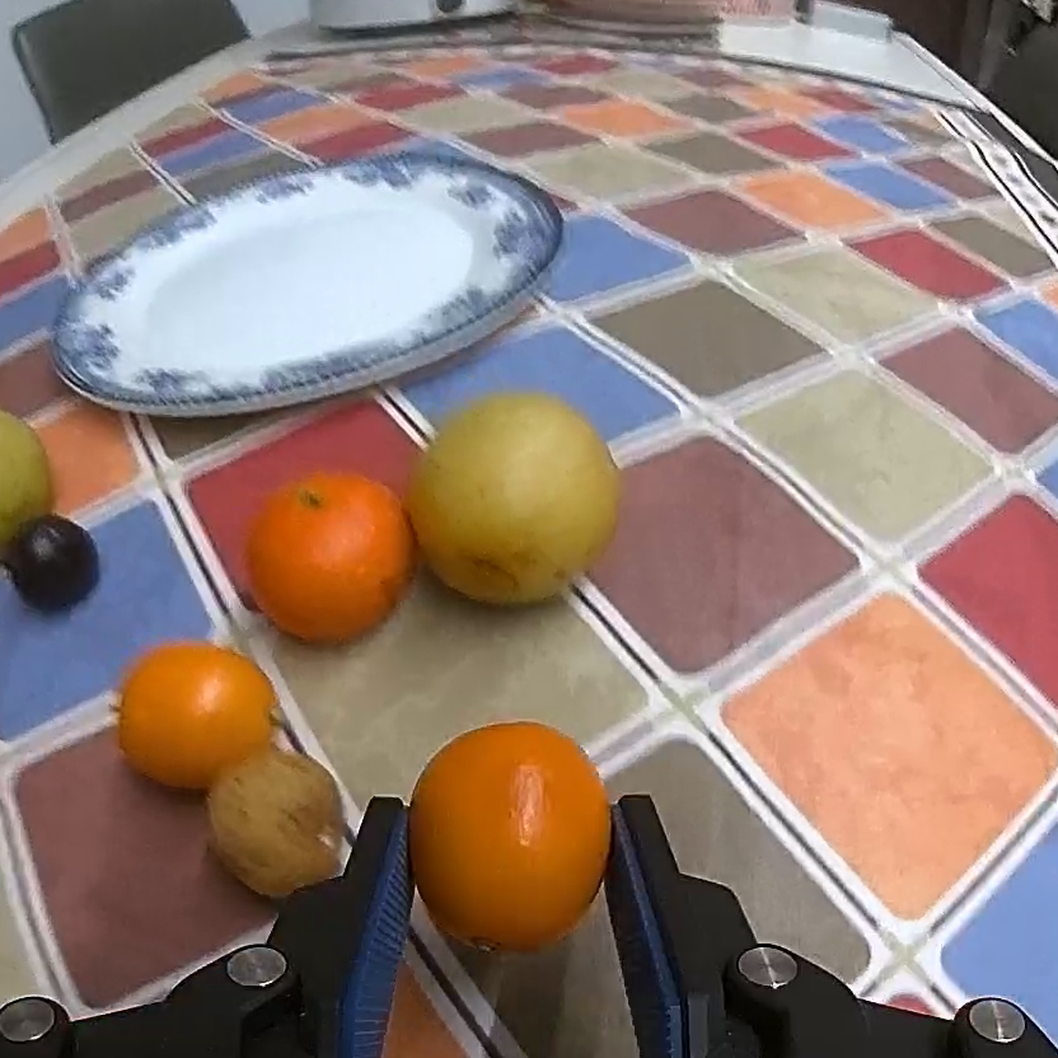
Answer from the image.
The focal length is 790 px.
### From the camera's viewpoint, does the plate seen at <295, 286> sit closer or farther than the brown fruit seen at <275, 809>?
farther

### Consider the orange seen at <508, 809>. Is the brown fruit seen at <275, 809> to its right or its left in the image?
left

### On screen, relative to the plate seen at <295, 286>, is the orange seen at <508, 809> up or down?
down

